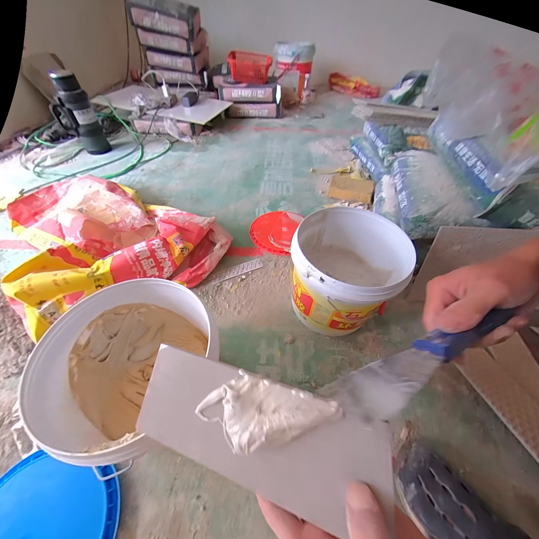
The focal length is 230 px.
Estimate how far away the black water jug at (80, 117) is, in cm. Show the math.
Opposite edges: (54, 70), (93, 154)
Real size ≈ 46.9 cm
Apparent size = sqrt((93 - 54)^2 + (154 - 70)^2) = 93 px
Distance from the camera = focal length * real size / apparent size = 230 * 46.9 / 93 = 116.0 cm
